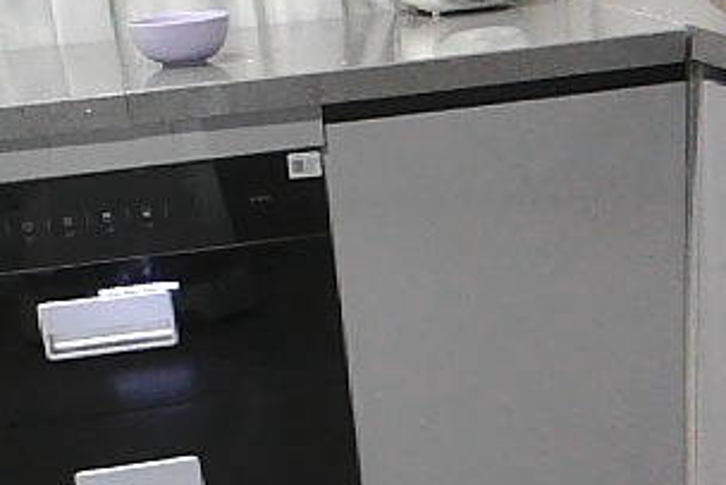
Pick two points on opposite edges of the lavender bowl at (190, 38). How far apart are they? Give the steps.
Real size ≈ 11.5 cm
Endpoints: (135, 42), (226, 36)
Size in the image = √((226 − 135)² + (42 − 36)²) = 91 px
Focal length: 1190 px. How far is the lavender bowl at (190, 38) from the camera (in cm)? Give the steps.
Depth = focal length × real size / size in the image = 1190 × 11.5 / 91 = 150.4 cm
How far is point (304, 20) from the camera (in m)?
1.99
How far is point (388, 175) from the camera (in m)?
1.48
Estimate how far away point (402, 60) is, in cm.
142.0
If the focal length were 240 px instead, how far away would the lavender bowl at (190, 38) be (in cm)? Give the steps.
Depth = focal length × real size / size in the image = 240 × 11.5 / 91 = 30.3 cm
